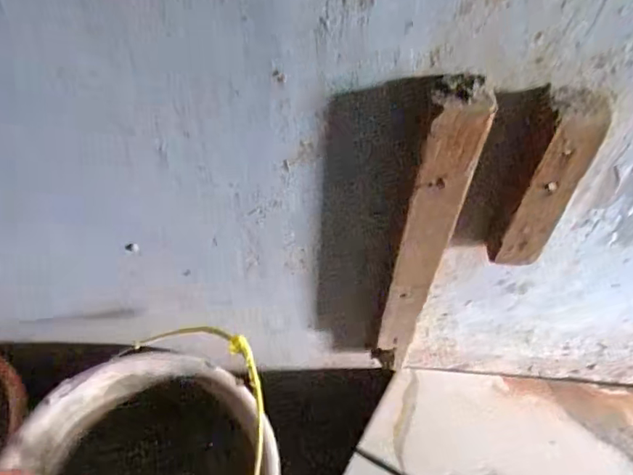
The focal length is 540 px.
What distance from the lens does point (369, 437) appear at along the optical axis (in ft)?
1.897

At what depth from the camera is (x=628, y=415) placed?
59.8 centimetres

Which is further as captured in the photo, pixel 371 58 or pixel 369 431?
pixel 369 431

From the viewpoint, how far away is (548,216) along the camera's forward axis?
38.4 centimetres

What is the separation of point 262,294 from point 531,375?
1.075 ft

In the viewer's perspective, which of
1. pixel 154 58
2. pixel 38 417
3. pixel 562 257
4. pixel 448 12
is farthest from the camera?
pixel 38 417

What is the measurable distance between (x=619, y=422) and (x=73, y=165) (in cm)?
60.5

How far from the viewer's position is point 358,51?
0.318 m

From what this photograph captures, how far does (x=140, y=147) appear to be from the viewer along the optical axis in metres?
0.392

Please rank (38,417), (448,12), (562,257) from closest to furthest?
1. (448,12)
2. (562,257)
3. (38,417)

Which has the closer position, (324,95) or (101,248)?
(324,95)

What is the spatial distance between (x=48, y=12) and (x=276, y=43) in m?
0.130

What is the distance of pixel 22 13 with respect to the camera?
31.2 cm

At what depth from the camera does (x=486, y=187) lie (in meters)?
0.400

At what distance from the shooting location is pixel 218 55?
32.2 centimetres

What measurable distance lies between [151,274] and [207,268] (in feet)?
0.184

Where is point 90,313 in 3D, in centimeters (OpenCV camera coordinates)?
(-23.9, 8.0, 57.3)

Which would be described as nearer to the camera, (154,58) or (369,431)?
(154,58)

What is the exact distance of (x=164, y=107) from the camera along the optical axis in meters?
0.361

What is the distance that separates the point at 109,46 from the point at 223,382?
399 millimetres

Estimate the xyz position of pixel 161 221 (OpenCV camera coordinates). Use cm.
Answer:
(-13.0, -1.4, 45.4)

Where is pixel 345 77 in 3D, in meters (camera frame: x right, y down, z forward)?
(0.018, -0.098, 0.332)

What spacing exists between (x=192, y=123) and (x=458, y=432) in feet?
1.400
